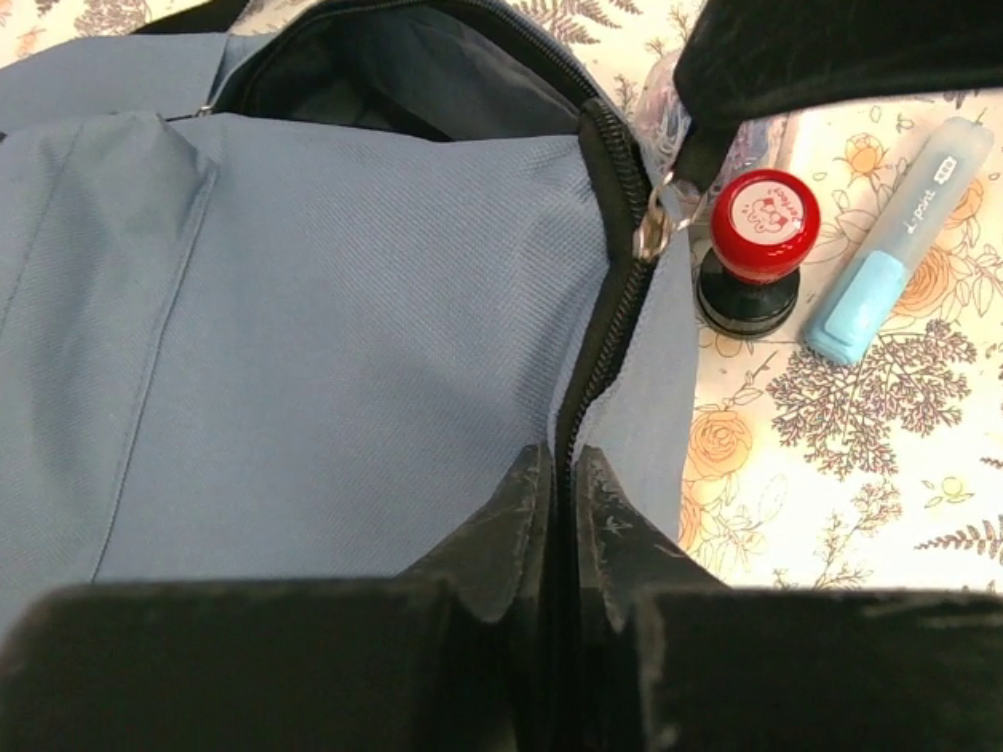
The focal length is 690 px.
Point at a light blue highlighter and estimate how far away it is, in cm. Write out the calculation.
Location: (899, 241)
Endpoints: (876, 224), (924, 255)
Apparent size = √((924 - 876)² + (255 - 224)²) = 57 px
Actual size ≈ 2.3 cm
Distance from the camera = focal length · actual size / apparent size = 690 · 2.3 / 57 = 27.8 cm
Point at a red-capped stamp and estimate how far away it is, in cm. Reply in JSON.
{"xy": [764, 225], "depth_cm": 22.1}
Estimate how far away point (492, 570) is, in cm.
8.1
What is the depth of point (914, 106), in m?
0.304
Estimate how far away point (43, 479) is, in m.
0.200
